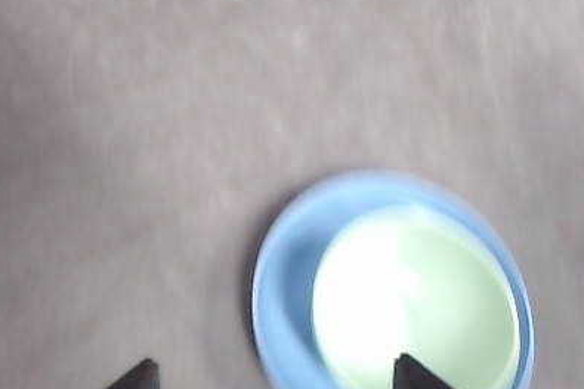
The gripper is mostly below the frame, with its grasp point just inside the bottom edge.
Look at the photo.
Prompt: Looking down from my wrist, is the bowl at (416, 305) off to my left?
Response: nope

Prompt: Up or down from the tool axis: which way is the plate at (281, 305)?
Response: down

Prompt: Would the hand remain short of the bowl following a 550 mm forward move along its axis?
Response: nope

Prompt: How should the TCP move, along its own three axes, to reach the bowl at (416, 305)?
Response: right 98 mm, down 159 mm, forward 325 mm

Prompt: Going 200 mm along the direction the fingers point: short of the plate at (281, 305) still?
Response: yep

